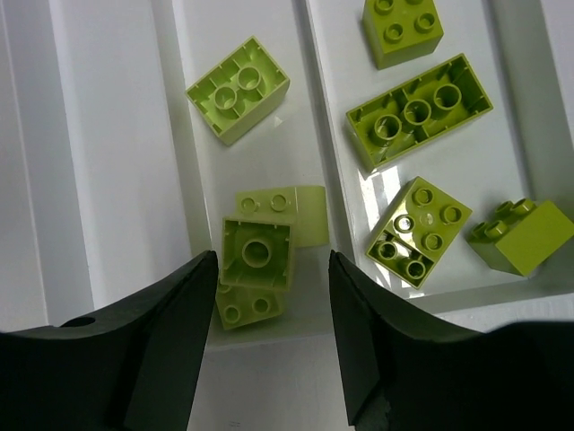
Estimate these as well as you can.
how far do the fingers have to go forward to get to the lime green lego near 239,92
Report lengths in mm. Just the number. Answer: 90
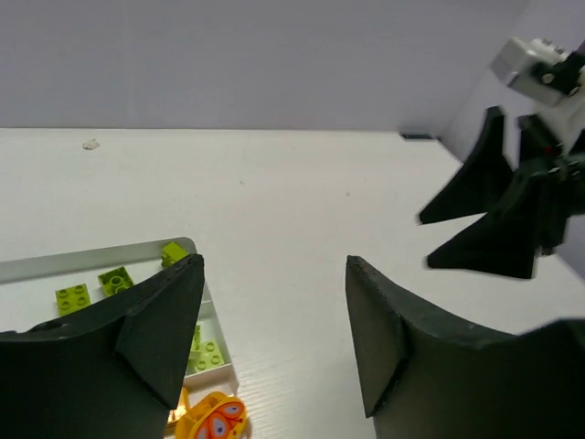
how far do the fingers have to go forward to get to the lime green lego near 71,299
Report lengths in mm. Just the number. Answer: 103
